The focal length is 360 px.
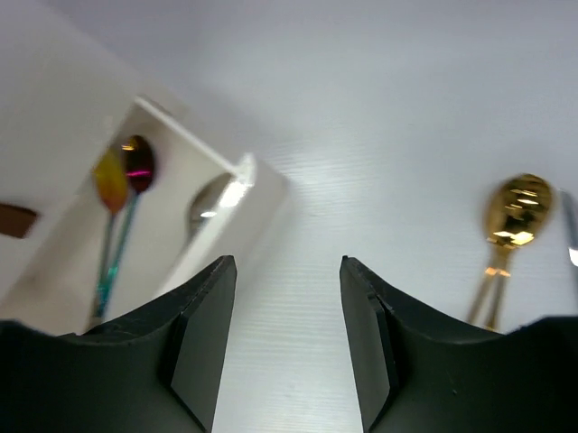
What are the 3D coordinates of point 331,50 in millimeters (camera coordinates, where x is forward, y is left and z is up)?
(317, -41, 148)

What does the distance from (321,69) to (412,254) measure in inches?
7.08

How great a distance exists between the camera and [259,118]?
1.078 feet

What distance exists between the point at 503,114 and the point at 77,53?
0.306 metres

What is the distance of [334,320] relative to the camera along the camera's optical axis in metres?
0.290

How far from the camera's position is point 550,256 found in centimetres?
25.3

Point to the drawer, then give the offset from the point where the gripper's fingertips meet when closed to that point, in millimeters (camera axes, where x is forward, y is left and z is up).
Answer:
[242,176], offset (95, 30, 47)

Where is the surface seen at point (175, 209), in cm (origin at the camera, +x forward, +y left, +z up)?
(34.1, 10.6, 0.5)

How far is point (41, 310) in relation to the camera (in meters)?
0.361

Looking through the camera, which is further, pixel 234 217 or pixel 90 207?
pixel 90 207

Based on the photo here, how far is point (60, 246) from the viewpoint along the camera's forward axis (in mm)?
365

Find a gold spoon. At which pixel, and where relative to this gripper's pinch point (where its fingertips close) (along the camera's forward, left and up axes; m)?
[515,217], offset (0.105, -0.165, 0.019)

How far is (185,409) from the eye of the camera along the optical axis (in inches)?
3.24

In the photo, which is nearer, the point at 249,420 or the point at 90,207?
the point at 249,420

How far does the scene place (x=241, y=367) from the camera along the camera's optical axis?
1.007ft

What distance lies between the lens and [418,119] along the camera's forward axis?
289 mm

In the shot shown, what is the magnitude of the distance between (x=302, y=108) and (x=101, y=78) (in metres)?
0.161

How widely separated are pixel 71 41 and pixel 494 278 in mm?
331

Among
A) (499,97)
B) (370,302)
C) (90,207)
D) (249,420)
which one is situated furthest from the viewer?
(90,207)
